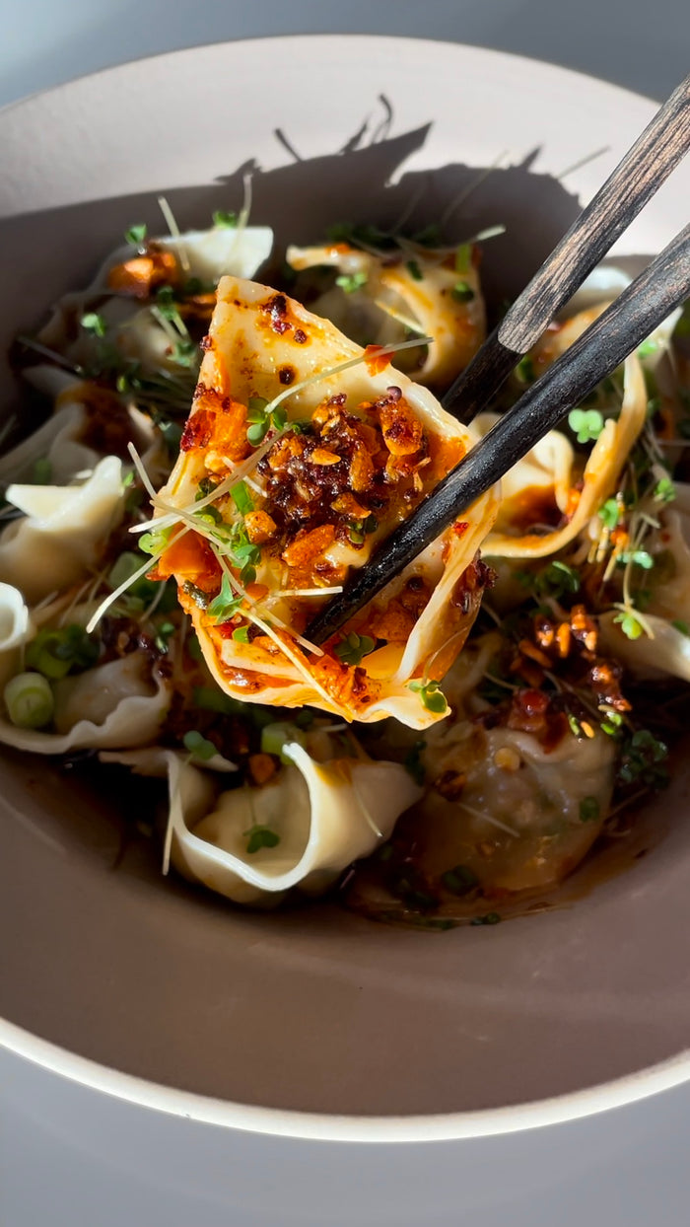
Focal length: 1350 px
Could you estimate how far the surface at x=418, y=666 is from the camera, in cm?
Its depth is about 20.8 cm.
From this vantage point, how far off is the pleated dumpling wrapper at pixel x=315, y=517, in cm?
Roughly 21.0 cm from the viewpoint.
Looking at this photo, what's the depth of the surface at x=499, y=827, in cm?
Maybe 25.3 cm.
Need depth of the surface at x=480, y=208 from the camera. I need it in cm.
The camera is 27.3 cm from the surface at x=480, y=208.
